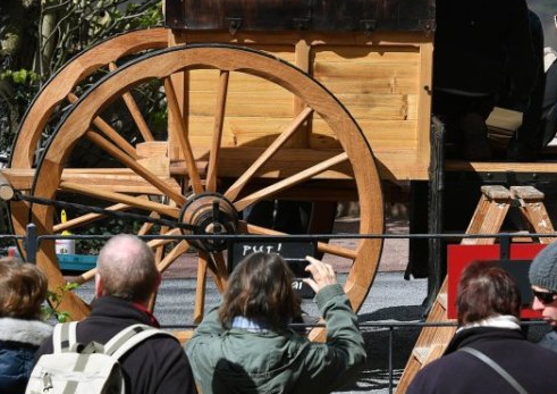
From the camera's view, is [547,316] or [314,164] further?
[314,164]

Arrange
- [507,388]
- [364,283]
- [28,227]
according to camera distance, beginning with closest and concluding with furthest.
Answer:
[507,388] < [28,227] < [364,283]

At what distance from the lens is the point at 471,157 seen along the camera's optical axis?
658 inches

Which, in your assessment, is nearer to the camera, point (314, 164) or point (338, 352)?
point (338, 352)

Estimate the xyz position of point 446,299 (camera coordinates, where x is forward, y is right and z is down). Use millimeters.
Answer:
(14614, 699, 426)

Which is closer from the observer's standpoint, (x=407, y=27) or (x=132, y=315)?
(x=132, y=315)

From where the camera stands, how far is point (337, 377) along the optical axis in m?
9.64

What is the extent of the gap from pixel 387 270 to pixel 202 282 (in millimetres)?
11535

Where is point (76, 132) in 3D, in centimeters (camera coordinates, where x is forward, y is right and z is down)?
(1548, -89, -28)

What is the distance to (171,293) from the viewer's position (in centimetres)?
2463

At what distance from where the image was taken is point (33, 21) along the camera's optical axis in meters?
30.9

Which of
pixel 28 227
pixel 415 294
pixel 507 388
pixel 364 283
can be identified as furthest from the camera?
pixel 415 294

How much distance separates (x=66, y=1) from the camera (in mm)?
30088

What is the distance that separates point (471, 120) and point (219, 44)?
1.77 metres

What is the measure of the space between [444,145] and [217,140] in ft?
4.82

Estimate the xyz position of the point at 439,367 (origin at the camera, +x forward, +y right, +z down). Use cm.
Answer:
(886, 41, 43)

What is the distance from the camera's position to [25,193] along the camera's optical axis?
1583cm

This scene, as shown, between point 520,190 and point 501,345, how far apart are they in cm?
652

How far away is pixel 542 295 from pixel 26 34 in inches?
828

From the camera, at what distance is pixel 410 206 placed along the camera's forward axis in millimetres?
16770

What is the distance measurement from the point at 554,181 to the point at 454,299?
208cm

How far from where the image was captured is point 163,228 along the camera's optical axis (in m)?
18.5

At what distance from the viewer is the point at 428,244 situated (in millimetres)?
16890
